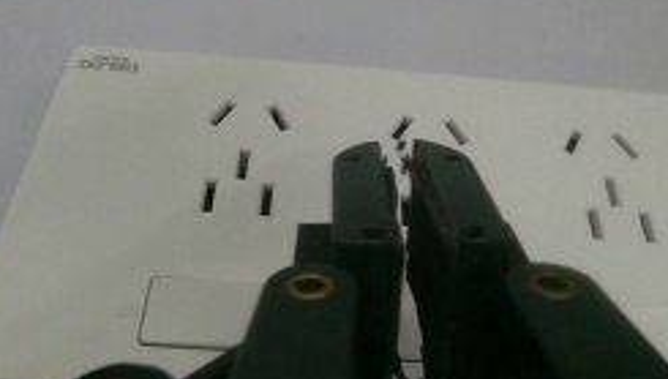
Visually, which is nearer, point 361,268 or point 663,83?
point 361,268

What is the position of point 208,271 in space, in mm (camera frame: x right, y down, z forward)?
(-26, 17, 122)

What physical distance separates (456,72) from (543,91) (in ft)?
0.129

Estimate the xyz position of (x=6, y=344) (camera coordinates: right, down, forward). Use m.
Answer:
(-0.061, 0.029, 0.111)

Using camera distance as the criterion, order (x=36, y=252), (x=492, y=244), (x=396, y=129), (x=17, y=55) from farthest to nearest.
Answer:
(x=17, y=55) → (x=396, y=129) → (x=36, y=252) → (x=492, y=244)

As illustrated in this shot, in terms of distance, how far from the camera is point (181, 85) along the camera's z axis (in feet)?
0.482

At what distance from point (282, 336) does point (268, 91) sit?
95 millimetres

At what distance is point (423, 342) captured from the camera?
88 millimetres

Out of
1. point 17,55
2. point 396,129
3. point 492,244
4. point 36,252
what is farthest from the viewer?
point 17,55

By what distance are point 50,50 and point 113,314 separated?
104mm

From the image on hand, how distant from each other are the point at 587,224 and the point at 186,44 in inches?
5.07

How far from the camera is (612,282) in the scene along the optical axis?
0.130m

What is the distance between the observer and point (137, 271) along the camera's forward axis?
0.121 meters

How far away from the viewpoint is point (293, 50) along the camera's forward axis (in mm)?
190

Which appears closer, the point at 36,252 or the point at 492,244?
the point at 492,244

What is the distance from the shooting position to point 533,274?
0.073m

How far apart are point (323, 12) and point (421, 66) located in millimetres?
39

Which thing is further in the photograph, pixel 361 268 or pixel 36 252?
pixel 36 252

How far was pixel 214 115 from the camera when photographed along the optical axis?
143 mm

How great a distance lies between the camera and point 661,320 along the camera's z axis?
125 mm

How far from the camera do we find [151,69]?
149mm

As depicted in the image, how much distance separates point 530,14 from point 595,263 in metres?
0.111

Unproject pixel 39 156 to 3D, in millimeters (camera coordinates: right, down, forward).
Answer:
(-66, -7, 133)
